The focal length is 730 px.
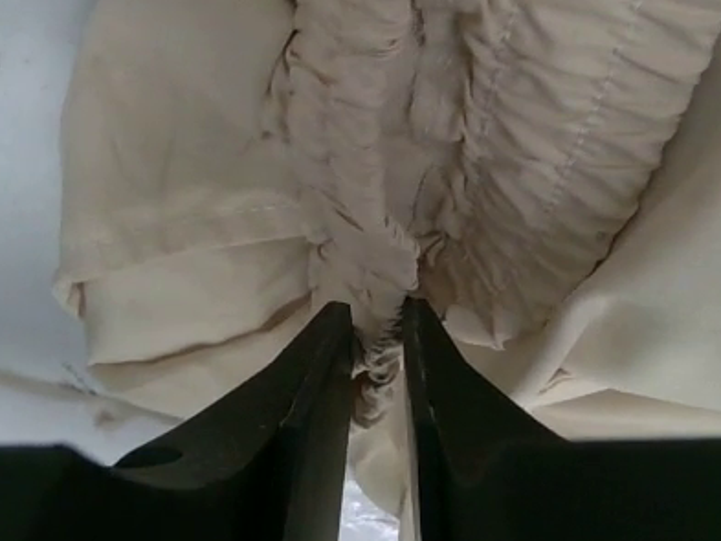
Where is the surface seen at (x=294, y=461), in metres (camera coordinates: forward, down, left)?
(0.076, 0.019, 0.007)

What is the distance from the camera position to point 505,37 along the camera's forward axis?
12.1 centimetres

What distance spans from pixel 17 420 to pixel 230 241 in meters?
0.17

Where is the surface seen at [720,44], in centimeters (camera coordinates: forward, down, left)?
(11.0, -3.6, -5.7)

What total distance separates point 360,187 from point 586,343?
52mm

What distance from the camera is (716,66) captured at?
0.363 feet

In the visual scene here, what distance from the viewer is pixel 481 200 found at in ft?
0.45

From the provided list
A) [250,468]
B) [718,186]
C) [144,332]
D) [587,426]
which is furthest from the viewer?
[587,426]

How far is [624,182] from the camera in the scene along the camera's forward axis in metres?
0.12

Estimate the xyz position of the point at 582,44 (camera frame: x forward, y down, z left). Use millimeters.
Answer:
(115, -37, -37)

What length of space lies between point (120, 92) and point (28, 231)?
10.2cm

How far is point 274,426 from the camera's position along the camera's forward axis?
85 millimetres

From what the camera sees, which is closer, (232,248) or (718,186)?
(718,186)

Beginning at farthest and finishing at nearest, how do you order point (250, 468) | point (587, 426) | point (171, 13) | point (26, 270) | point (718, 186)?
point (26, 270) > point (587, 426) > point (171, 13) > point (718, 186) > point (250, 468)

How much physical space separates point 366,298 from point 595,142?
0.180 feet

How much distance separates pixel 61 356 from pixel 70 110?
0.430 ft

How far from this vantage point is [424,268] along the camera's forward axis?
153 millimetres

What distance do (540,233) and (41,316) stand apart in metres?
0.19

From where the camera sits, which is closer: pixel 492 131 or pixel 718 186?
pixel 718 186

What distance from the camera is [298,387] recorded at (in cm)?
9.9

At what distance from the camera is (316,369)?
0.345 feet

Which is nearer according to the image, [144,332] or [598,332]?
[598,332]

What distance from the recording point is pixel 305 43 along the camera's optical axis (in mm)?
139
